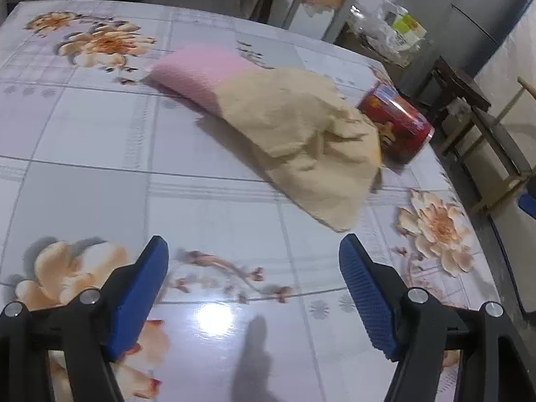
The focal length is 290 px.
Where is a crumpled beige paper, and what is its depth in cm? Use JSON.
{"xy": [300, 132], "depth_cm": 22.4}
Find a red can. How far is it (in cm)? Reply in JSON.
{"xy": [396, 122], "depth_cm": 29.2}
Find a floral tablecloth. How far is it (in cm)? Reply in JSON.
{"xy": [76, 160], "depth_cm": 18.9}
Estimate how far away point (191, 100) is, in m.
0.28
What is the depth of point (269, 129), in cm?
22.9
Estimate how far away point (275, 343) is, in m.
0.15
